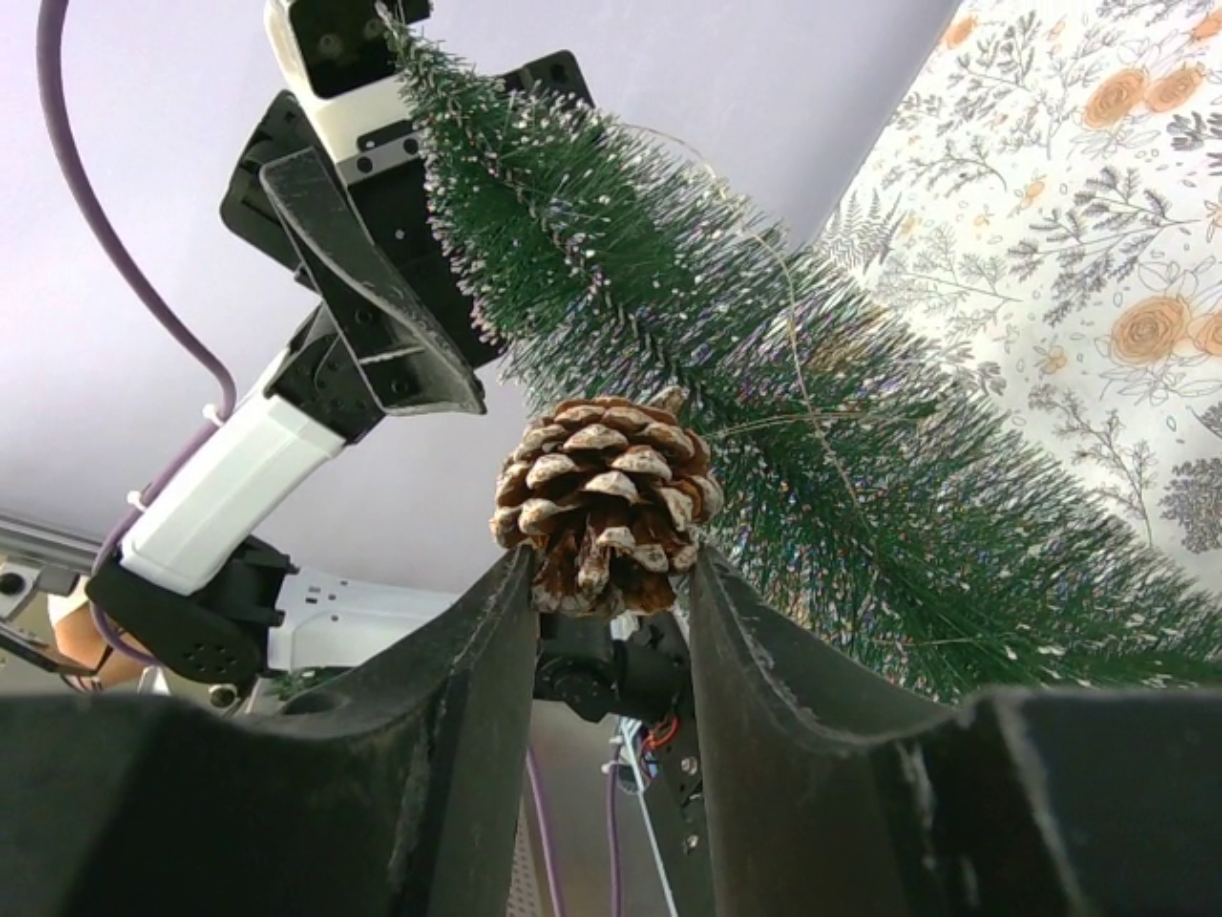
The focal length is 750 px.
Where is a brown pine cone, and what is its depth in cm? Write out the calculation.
Pixel: (608, 488)
Endpoints: (494, 518), (722, 495)
Apparent size = sqrt((722 - 494)^2 + (518 - 495)^2) = 229 px
Physical size ≈ 4.2 cm
Distance = focal length * physical size / apparent size = 750 * 4.2 / 229 = 13.8 cm
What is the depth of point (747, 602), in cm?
10.8
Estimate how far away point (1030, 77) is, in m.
0.551
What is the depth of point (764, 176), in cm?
78.1
